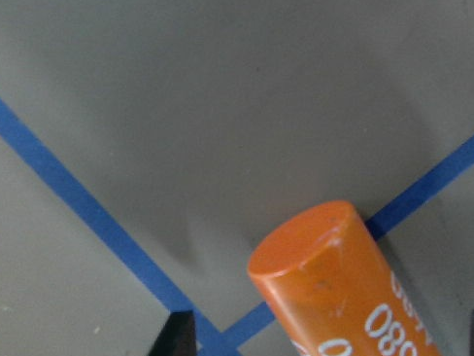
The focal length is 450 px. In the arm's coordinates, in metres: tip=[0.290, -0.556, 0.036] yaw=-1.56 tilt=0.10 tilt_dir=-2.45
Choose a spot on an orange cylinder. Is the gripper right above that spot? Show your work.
Orange cylinder: at (320, 269)
Spot straight below the gripper: (334, 316)
Error right in the picture ~ -0.006 m
Error up in the picture ~ 0.023 m
Picture right, in the arm's axes = (cos(yaw), sin(yaw)) = (cos(-1.56), sin(-1.56)) = (0.011, -1.000)
Picture up, in the arm's axes = (-sin(yaw), cos(yaw)) = (1.000, 0.011)
Move = error right * picture right + error up * picture up = -0.006 * (0.011, -1.000) + 0.023 * (1.000, 0.011) = (0.023, 0.006) m
Target = tip + move = (0.290, -0.556) + (0.023, 0.006) = (0.313, -0.550) m
Length of the move = sqrt(0.023**2 + 0.006**2) = 0.024 m
Lined up (within 0.02 m)? 0.024 >= 0.02, so no
